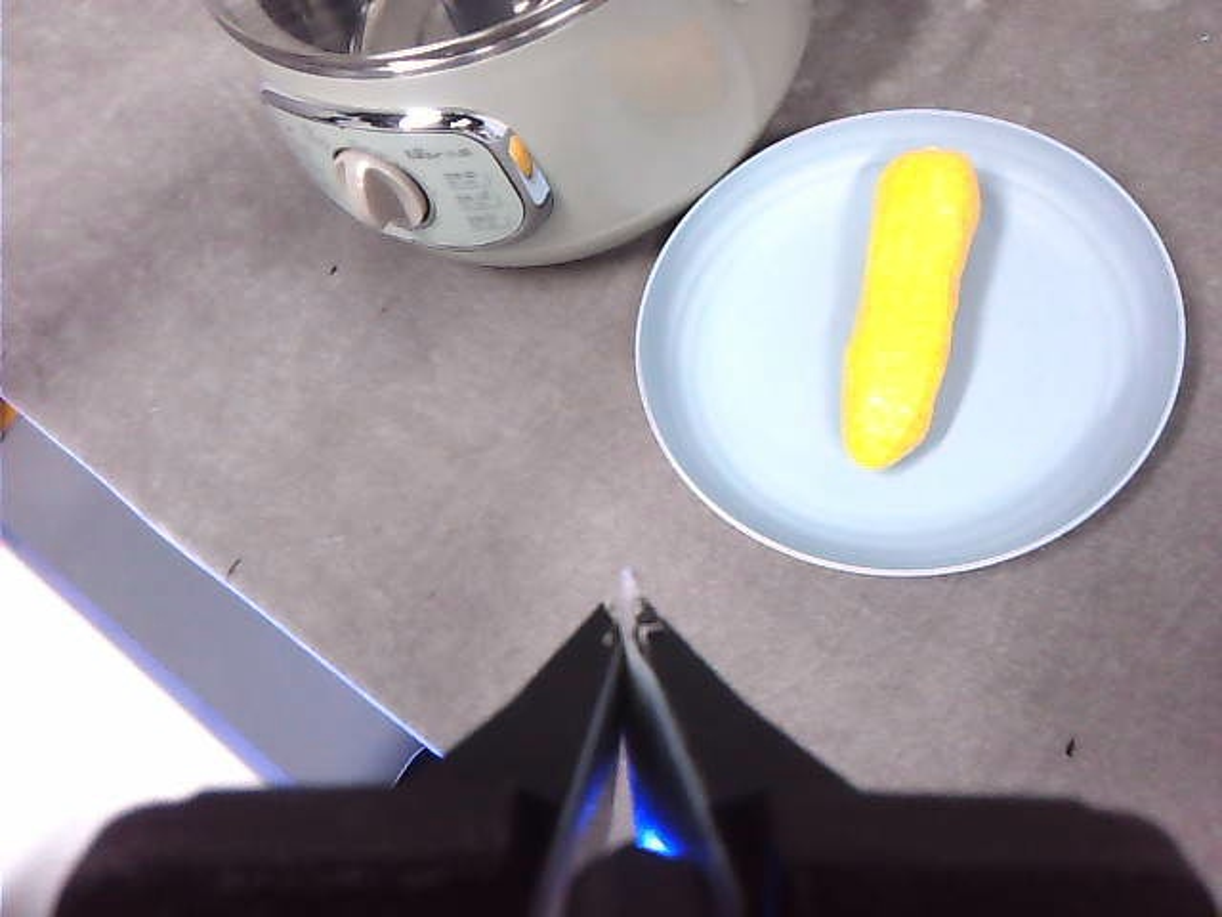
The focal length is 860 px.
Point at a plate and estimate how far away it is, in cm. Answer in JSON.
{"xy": [1070, 478], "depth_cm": 31.0}
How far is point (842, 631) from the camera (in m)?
0.318
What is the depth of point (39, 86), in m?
0.569
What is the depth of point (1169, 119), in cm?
36.0
